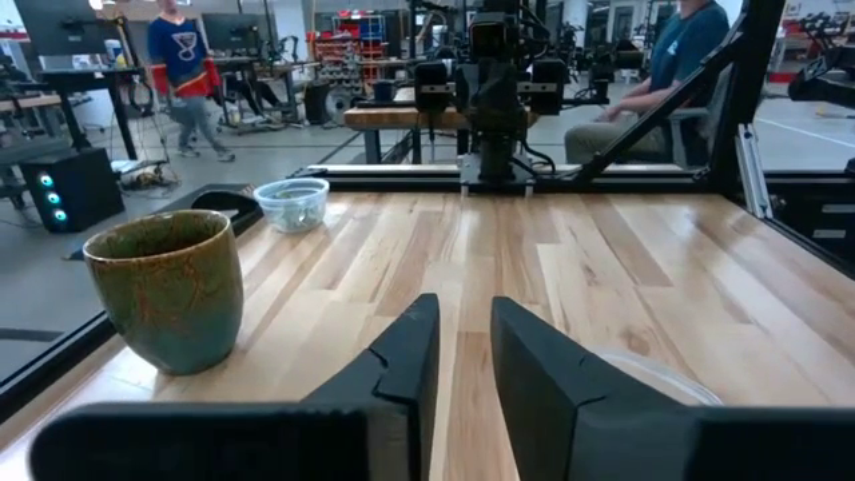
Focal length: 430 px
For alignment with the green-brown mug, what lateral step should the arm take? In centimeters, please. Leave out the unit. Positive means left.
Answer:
+19.1
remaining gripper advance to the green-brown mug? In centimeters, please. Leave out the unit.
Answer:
16.9
